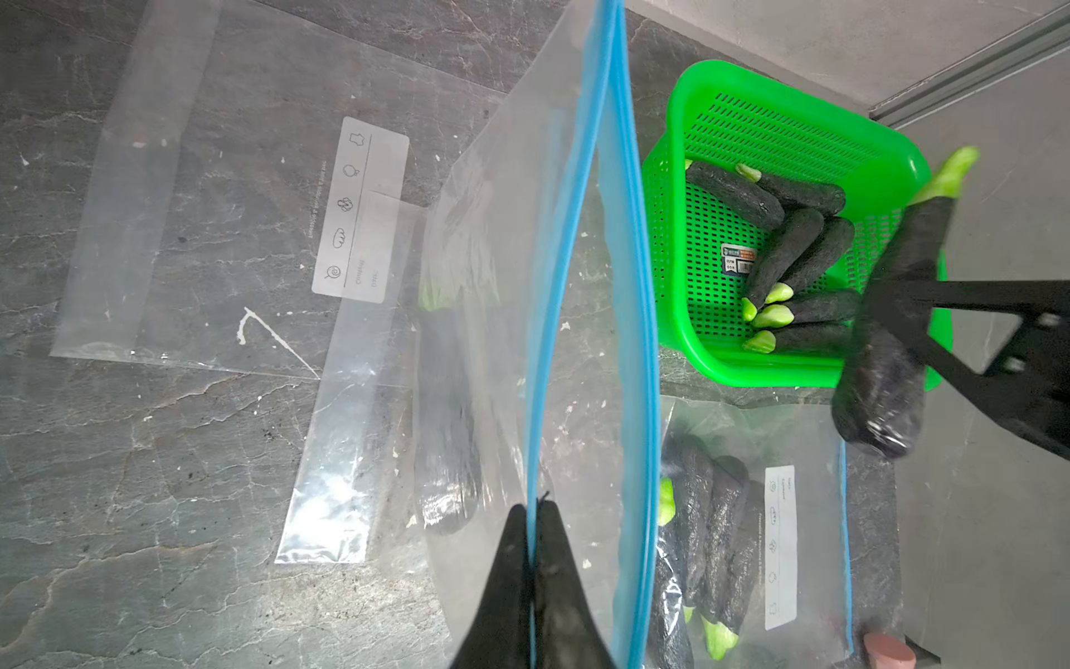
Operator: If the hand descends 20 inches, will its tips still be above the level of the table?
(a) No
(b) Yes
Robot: (a)
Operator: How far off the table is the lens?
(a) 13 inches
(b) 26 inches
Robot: (a)
